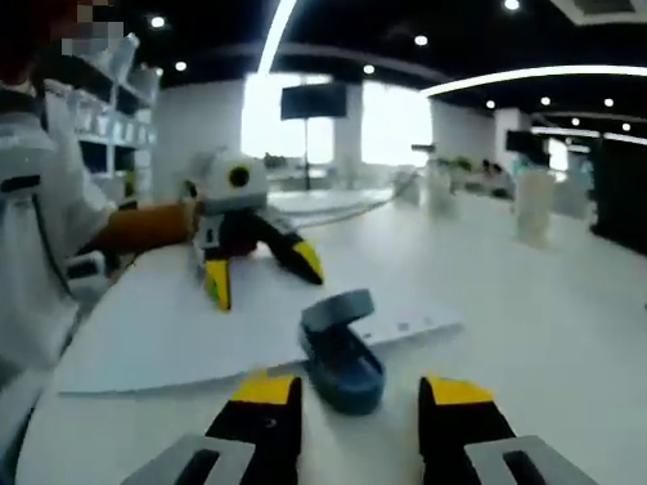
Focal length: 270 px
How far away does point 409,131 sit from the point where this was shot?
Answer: 5.121 meters.
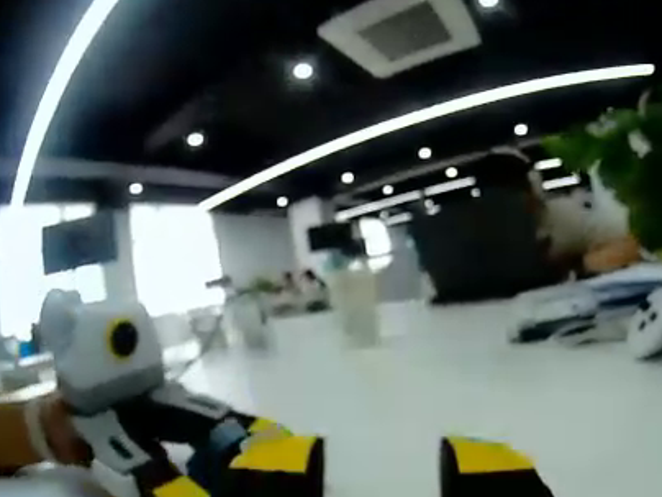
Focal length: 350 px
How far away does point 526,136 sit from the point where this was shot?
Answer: 5.041 meters.
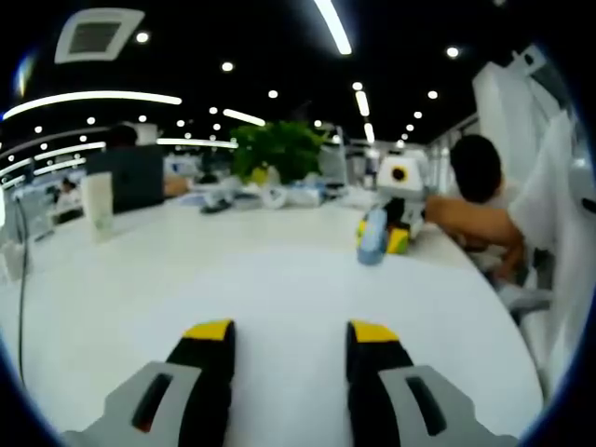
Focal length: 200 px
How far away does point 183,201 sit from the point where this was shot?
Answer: 0.628 meters.
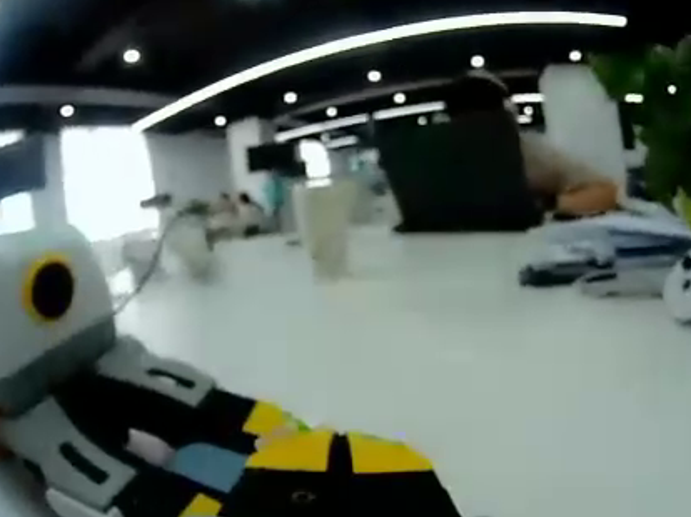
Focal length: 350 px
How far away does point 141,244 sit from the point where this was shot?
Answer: 0.650 meters.
